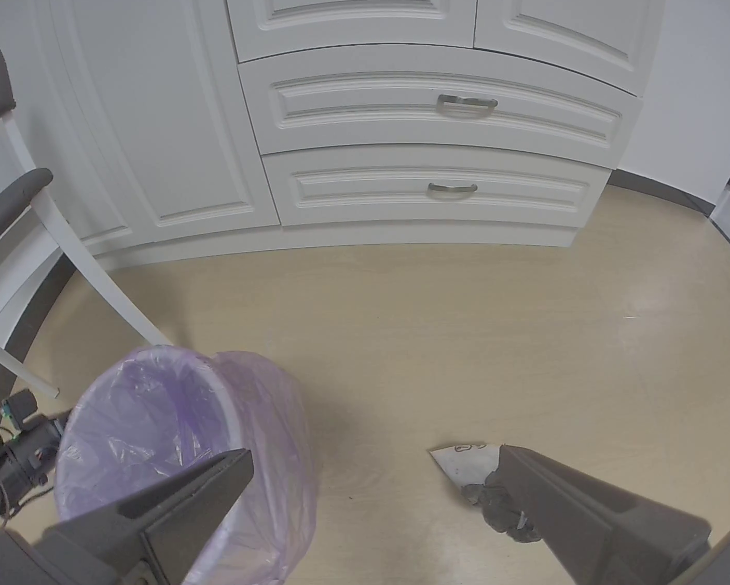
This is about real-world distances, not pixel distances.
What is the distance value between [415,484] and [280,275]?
53.3cm

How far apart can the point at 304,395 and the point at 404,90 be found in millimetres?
562

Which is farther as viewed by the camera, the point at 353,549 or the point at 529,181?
the point at 529,181

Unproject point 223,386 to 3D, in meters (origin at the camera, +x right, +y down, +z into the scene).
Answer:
(-0.128, 0.082, 0.216)

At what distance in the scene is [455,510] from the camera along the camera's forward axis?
30.5cm

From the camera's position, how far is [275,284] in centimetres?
62.7

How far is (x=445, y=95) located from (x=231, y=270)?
0.63 meters

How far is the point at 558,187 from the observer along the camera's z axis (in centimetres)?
52.8

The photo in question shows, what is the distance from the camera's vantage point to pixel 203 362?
0.746 feet

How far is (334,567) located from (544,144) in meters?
0.83

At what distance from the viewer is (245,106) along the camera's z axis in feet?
1.41

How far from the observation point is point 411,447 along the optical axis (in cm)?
37.6

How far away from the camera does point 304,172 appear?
0.54 meters

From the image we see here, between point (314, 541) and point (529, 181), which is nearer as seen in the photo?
point (314, 541)

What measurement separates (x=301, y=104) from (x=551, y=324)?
662 mm

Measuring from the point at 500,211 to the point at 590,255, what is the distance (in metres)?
0.36

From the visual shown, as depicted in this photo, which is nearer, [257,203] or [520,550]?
[520,550]

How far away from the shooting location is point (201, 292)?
0.63m

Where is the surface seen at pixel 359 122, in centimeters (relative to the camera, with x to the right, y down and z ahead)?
(-1.1, -31.6, 45.9)

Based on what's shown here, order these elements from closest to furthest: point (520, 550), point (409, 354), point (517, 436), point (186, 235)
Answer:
point (520, 550) → point (517, 436) → point (409, 354) → point (186, 235)

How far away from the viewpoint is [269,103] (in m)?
0.43

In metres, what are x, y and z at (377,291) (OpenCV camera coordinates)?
(0.029, -0.003, 0.593)

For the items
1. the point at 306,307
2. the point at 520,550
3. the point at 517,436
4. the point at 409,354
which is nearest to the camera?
the point at 520,550
